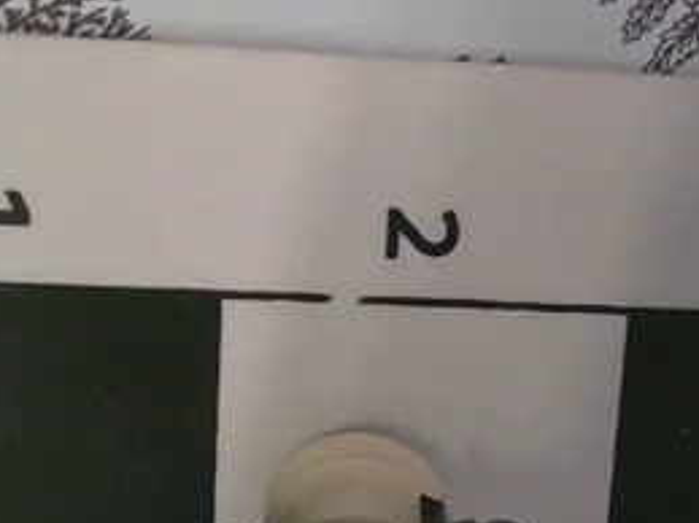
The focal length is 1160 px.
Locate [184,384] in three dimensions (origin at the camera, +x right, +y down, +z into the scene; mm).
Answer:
(-15, 11, 104)

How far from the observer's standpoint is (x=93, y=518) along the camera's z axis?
0.105 m

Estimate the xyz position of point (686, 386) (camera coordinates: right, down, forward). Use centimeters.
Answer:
(3.2, 1.2, 11.0)

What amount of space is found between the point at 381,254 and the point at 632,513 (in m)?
0.035

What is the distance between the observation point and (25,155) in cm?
9.8

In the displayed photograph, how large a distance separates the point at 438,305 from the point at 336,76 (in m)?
0.023

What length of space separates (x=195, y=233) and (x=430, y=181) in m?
0.021

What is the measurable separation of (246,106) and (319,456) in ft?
0.104

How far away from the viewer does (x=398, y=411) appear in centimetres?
10.7

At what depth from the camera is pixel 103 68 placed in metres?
0.097

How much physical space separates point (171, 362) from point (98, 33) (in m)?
0.029

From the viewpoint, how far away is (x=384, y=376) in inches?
4.16

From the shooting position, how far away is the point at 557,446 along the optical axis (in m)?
0.109

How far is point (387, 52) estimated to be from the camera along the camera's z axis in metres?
0.100

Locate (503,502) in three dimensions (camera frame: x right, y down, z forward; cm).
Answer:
(1.4, 2.2, 11.0)

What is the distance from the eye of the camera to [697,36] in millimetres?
104

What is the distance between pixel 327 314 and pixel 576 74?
0.101 feet

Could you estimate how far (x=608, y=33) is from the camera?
10.3cm
